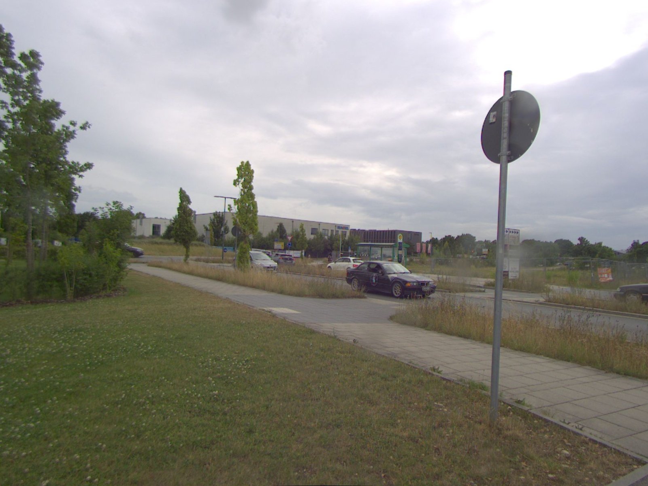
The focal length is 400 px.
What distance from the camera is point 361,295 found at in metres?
14.3

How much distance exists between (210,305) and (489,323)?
233 inches

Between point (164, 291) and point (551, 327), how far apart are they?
9.71 m

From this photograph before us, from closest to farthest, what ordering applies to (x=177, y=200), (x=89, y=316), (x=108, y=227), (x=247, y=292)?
(x=89, y=316)
(x=108, y=227)
(x=247, y=292)
(x=177, y=200)

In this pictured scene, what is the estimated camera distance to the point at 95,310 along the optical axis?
25.0 ft

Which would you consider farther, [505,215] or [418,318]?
[418,318]

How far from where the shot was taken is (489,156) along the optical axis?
3.56m

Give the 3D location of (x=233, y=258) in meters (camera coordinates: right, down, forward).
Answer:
(-5.07, 0.86, 22.31)

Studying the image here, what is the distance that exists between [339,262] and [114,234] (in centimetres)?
1979

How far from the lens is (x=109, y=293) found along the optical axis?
10155 millimetres

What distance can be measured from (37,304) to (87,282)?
178 cm

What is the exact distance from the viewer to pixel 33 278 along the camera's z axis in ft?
30.4

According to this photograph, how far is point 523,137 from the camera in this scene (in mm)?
3248

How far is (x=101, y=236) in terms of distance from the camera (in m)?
11.5

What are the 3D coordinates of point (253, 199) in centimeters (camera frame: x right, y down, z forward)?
(-373, -220, 2120)

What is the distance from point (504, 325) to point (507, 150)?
18.3 ft

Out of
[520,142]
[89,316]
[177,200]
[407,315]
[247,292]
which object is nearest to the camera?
[520,142]

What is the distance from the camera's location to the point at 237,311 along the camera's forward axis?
828 cm

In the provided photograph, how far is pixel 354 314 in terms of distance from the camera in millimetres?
9947

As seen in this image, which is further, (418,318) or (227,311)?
(418,318)

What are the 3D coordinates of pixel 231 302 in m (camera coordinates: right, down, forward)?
(-2.22, 1.39, 9.63)

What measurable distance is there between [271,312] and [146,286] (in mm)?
6149

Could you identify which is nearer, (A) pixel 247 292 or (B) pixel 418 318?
(B) pixel 418 318
